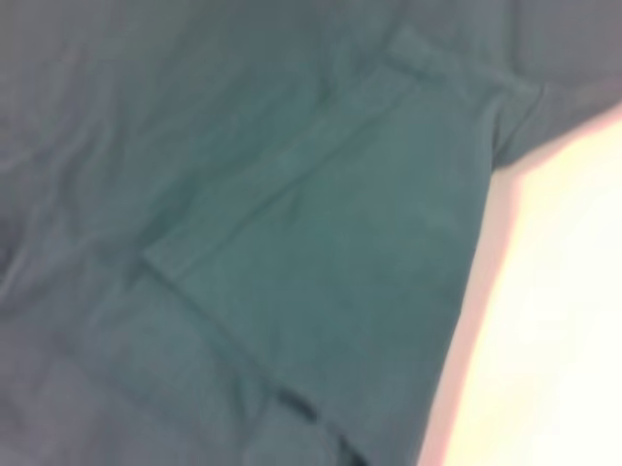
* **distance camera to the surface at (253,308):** 0.265 metres
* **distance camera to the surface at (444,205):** 0.292 metres
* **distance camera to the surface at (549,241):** 0.292 metres
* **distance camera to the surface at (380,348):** 0.263 metres
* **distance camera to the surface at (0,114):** 0.294 metres
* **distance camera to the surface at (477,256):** 0.287 metres
